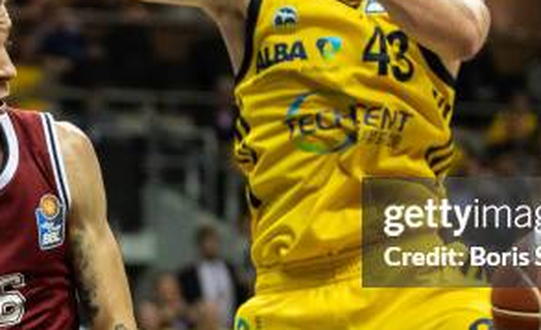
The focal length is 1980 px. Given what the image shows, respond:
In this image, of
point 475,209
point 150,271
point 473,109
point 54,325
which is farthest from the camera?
point 473,109

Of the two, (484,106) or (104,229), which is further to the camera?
(484,106)

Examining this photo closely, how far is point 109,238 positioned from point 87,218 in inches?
3.9

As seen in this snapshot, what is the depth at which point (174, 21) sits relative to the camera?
19.7 meters

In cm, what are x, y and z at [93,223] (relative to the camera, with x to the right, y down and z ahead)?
(-50, 17, 555)

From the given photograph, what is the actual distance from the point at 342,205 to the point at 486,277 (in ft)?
2.01

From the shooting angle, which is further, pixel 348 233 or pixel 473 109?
pixel 473 109

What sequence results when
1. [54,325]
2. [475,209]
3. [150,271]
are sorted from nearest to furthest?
[54,325] → [475,209] → [150,271]

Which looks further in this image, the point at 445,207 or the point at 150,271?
the point at 150,271

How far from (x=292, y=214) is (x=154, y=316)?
25.2 ft

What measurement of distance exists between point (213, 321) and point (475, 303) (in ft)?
24.9

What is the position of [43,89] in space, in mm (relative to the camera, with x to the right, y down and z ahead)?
(-1932, -644, 16855)

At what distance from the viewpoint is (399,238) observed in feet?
19.9

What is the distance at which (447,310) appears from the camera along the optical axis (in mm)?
5968

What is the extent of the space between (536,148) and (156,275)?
4.28 metres

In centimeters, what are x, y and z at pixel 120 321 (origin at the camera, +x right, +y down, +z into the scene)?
(-41, 43, 549)

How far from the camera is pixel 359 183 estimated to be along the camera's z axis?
20.0 ft

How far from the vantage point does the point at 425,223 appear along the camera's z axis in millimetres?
6138

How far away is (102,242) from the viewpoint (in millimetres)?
5559

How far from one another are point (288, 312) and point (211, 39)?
13816 mm

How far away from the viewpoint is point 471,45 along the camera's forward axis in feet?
19.0

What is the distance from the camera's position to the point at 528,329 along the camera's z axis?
6.32m

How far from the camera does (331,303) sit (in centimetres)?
607
